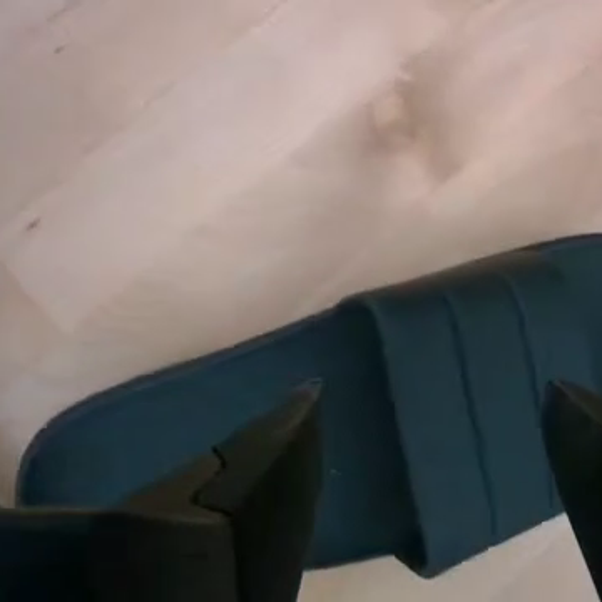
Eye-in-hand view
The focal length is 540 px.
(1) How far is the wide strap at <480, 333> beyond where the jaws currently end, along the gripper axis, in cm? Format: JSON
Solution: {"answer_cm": 4.9}
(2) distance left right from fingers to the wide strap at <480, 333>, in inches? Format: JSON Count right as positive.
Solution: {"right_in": 0.8}
